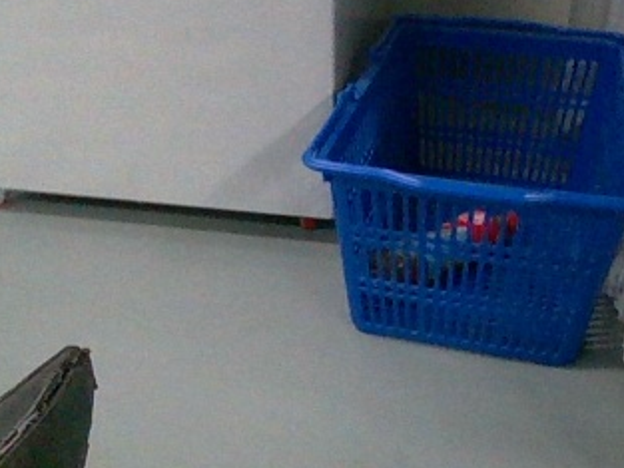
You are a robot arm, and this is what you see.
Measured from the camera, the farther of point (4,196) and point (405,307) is point (4,196).
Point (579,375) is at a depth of 84.3 centimetres.
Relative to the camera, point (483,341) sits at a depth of 86.4 centimetres.
